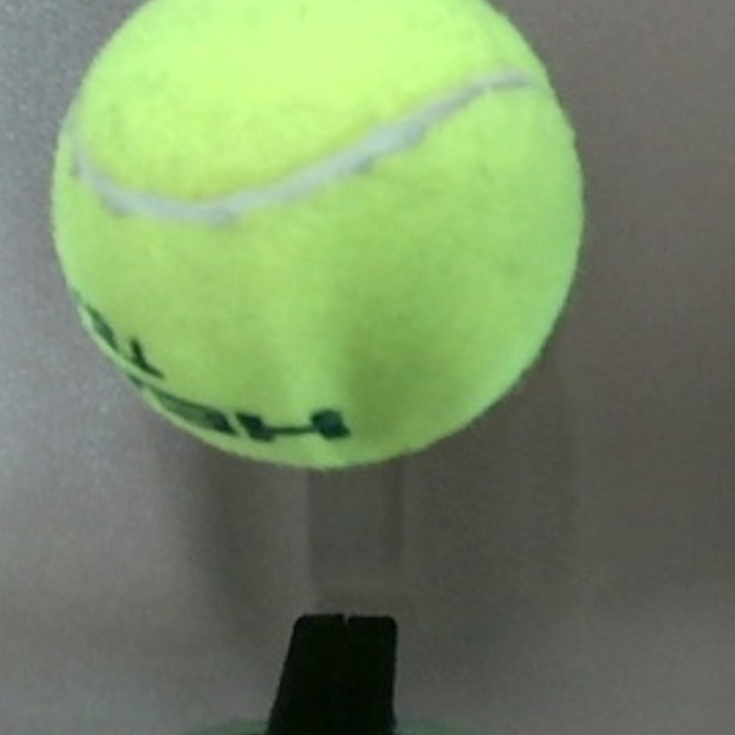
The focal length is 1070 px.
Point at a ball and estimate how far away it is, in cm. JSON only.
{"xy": [319, 182], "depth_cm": 10.4}
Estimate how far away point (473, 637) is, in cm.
17.2
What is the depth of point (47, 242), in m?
0.160
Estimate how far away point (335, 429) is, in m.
0.116
